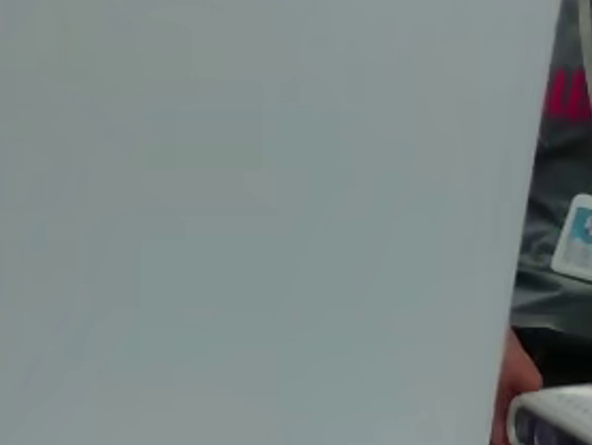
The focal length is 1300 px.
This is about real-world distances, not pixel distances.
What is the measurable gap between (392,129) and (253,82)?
96mm

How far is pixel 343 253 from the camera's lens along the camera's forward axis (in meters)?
0.867

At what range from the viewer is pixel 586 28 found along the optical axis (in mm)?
1417

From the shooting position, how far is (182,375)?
89.1cm

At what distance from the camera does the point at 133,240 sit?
35.08 inches

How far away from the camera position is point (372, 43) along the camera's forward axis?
33.74 inches

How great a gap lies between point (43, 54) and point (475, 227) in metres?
0.314

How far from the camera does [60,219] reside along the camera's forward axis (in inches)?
35.39

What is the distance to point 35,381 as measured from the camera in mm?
909

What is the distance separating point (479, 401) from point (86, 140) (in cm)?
31.5

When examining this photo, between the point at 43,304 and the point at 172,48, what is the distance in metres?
0.201

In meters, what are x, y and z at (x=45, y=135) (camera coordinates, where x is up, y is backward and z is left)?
(0.061, -0.897, 0.173)

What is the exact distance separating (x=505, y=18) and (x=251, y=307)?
0.803ft

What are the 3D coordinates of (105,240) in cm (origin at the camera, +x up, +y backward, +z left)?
(-1.2, -89.5, 13.1)

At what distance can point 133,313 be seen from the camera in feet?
2.933

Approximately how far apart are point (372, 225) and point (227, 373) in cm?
14.1

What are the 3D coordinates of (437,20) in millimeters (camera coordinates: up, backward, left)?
(127, -850, -88)

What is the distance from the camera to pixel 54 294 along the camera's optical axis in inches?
35.55
